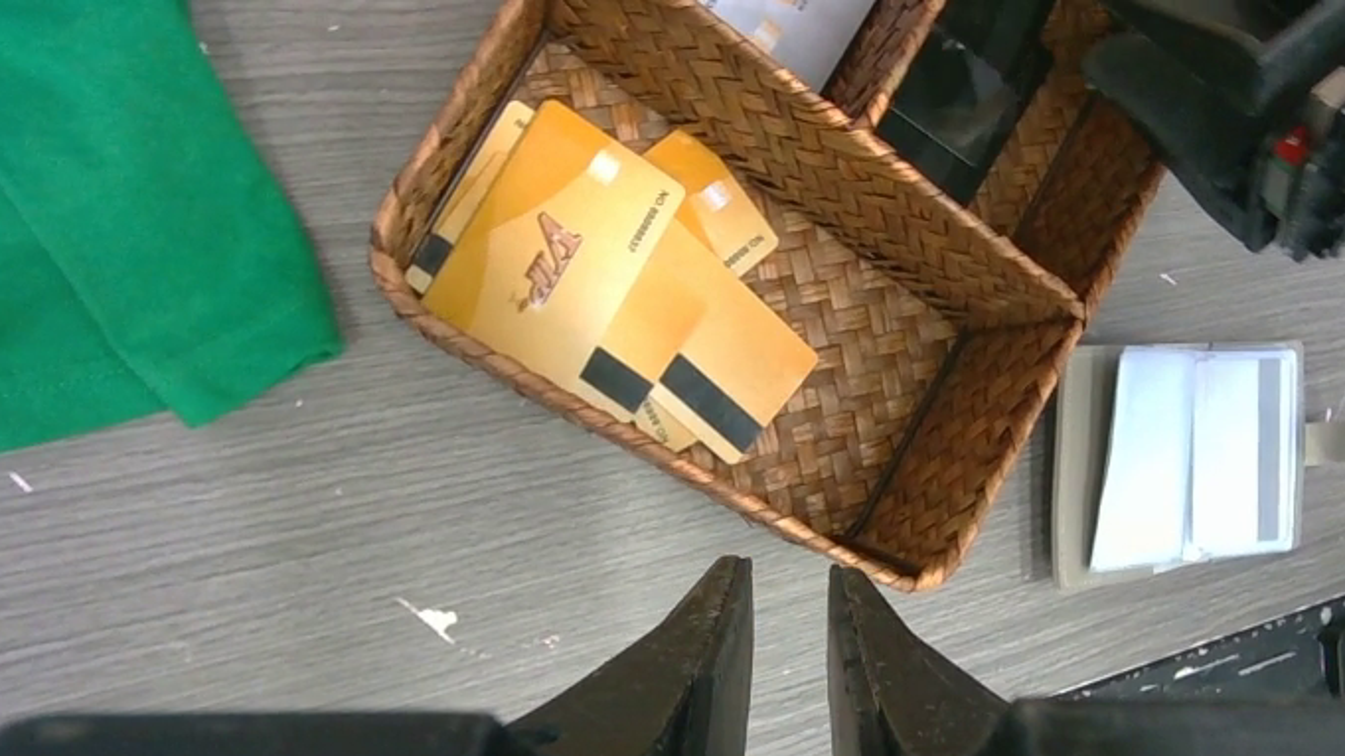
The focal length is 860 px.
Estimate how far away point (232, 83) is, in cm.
25.6
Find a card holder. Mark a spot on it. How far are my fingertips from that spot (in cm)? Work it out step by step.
Where the fingertips would meet: pixel (785, 582), depth ≈ 14.9 cm
Card holder: pixel (1073, 470), depth ≈ 36.4 cm
Ahead = object depth − fingertip depth = 36.4 − 14.9 = 21.5 cm
Right of the fingertips ≈ 11.9 cm
Down from the fingertips ≈ -2.2 cm
Straight-line distance = √(ahead² + right² + down²) = √(21.5² + 11.9² + (-2.2)²) = 24.7 cm
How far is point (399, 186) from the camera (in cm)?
21.3
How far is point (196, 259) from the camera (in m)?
0.252
